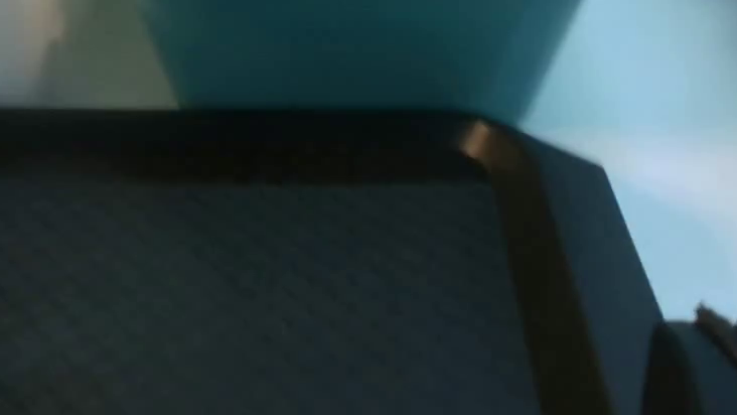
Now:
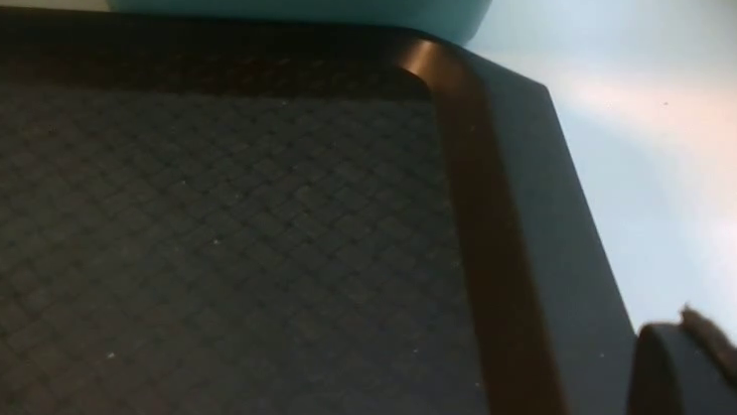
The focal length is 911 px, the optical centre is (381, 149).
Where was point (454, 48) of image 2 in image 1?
[509, 131]
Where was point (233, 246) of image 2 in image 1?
[300, 333]
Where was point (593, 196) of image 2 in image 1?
[655, 272]
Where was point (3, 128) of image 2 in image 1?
[82, 225]
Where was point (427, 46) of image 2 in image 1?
[482, 130]
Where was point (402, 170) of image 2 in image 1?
[462, 252]
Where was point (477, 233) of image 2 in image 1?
[540, 313]
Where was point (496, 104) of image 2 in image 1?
[552, 185]
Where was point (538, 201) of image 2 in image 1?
[598, 280]
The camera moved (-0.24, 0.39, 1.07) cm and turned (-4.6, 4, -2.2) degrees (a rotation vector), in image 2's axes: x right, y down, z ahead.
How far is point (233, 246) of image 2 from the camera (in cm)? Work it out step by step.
Match in image 1: (300, 333)
Lens distortion: small
Without the rotation = (300, 333) rotated by (4.6, -4, 2.2) degrees = (231, 255)
Parallax in y = 255 - 246 = 9 px, too small to triangulate
Depth ≈ 31.2 cm
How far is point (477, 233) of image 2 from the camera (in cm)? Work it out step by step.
Match in image 1: (540, 313)
Lens distortion: small
Without the rotation = (540, 313) rotated by (4.6, -4, 2.2) degrees = (469, 242)
Parallax in y = 242 - 233 = 9 px, too small to triangulate
Depth ≈ 31.7 cm
